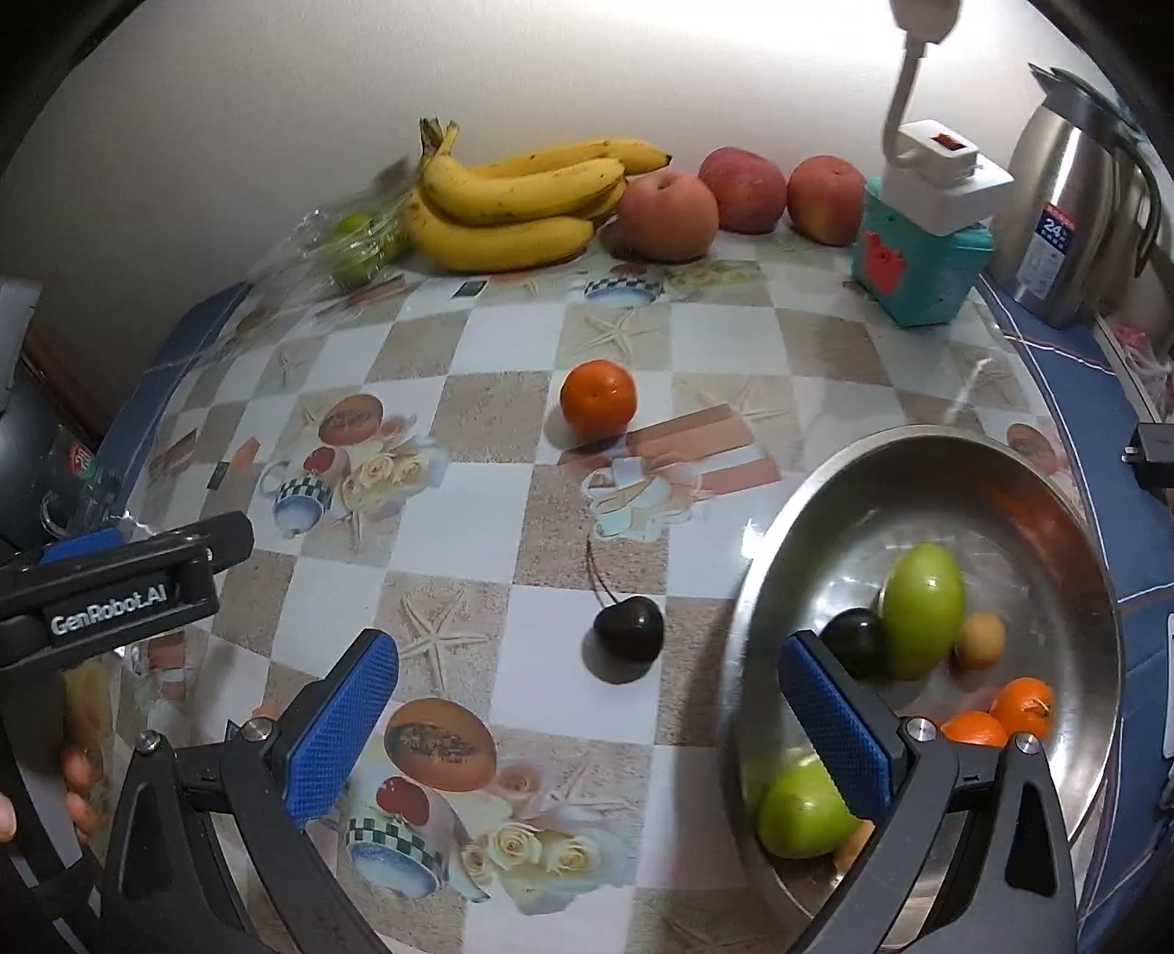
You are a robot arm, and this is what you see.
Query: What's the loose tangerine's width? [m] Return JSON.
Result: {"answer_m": 0.037}
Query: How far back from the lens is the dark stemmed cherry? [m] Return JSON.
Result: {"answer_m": 0.161}
